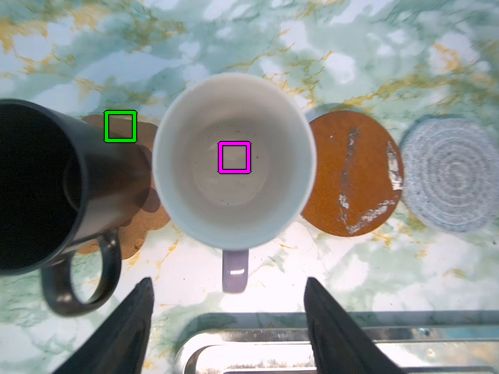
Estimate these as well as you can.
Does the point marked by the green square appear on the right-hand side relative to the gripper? No.
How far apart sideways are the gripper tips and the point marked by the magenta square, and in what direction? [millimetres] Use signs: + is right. 9
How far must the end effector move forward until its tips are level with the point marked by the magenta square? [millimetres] 124
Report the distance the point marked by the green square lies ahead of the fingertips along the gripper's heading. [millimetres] 140
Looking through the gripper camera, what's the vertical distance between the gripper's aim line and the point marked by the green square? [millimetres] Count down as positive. -23
